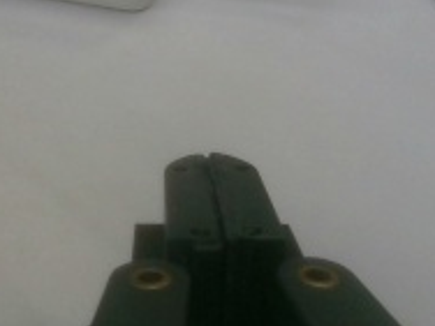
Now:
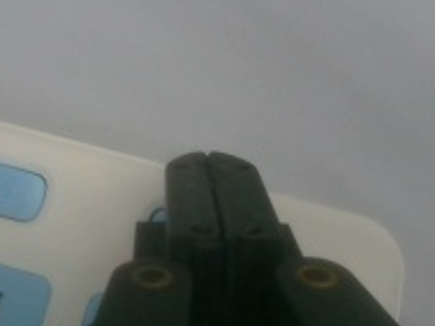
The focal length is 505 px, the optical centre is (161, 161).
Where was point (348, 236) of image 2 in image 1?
out of view
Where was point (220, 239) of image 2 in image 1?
on the gripper
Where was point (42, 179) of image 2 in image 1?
out of view
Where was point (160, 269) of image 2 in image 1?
on the gripper
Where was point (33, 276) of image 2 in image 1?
out of view
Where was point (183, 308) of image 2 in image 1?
on the gripper
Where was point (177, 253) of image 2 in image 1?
on the gripper
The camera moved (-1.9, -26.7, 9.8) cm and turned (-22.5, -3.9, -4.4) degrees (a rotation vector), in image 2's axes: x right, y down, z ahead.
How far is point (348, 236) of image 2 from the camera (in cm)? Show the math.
Match in image 1: out of view, so can't triangulate
Depth by eye ≈ 11.5 cm
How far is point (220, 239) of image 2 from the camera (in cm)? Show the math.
Match in image 1: it moves with the camera, so can't triangulate
Depth by eye ≈ 7.8 cm
